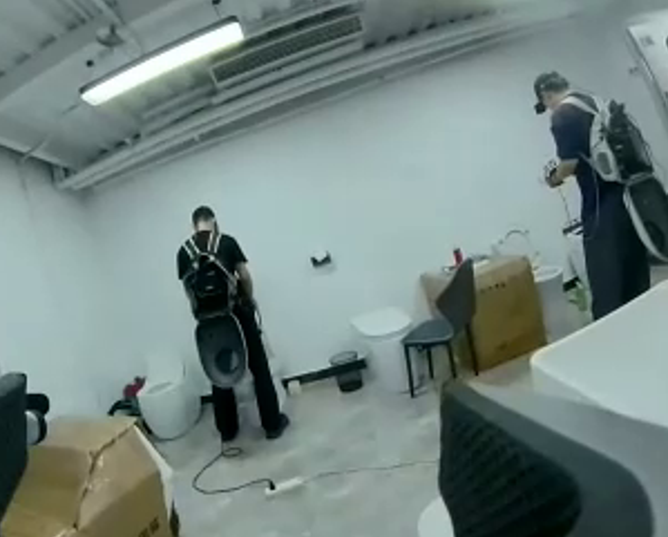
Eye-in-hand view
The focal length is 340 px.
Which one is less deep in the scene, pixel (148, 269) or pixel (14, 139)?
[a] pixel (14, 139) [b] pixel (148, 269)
[a]
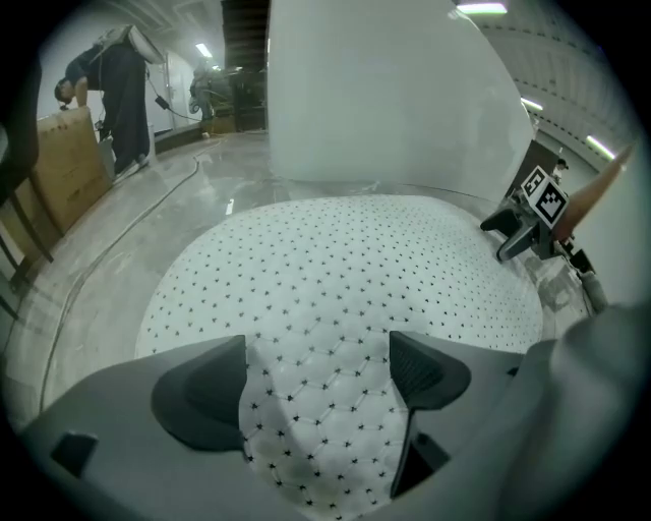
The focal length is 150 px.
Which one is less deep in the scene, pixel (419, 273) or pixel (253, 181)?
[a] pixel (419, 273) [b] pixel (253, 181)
[a]
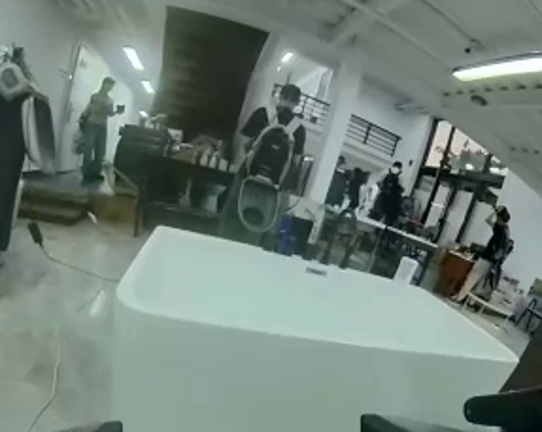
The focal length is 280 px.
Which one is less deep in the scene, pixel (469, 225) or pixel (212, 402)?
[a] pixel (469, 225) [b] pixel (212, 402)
[b]
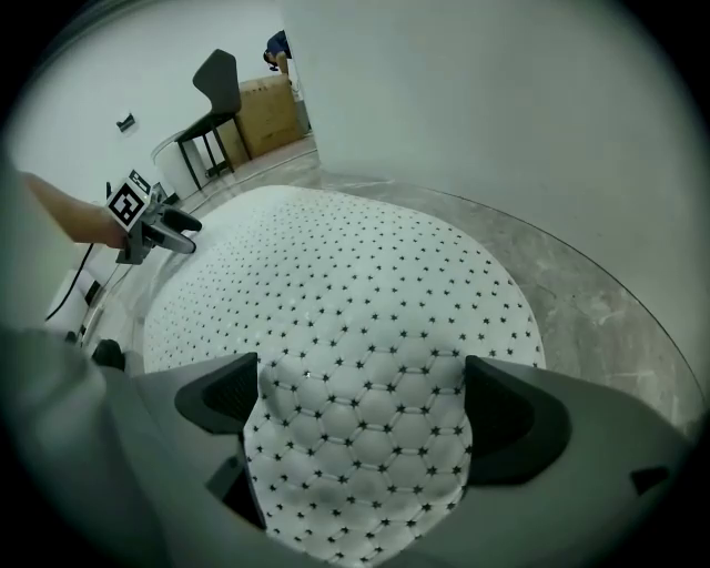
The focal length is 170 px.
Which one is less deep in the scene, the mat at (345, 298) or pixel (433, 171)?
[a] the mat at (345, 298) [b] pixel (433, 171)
[a]
